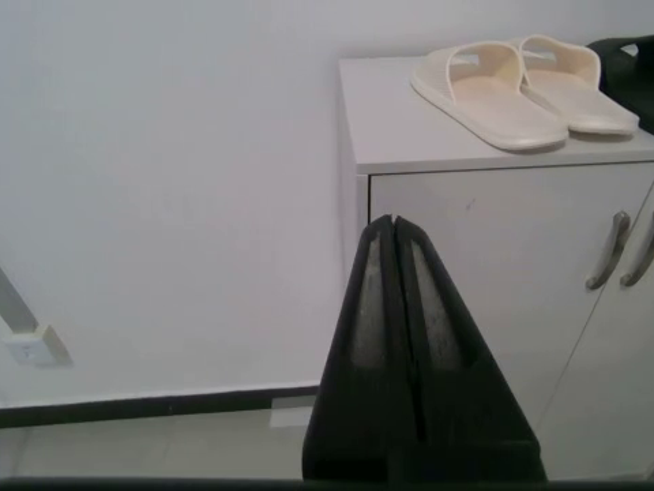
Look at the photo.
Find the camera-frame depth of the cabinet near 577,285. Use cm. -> The camera is 38.8 cm from the cabinet near 577,285.
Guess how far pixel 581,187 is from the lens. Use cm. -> Somewhere near 32.2 cm.
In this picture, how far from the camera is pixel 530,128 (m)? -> I'd say 0.304 m.
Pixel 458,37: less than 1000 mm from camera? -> Yes.
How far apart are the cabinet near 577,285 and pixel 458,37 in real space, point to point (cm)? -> Estimated: 30.7 cm.
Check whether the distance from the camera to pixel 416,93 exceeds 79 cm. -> No.
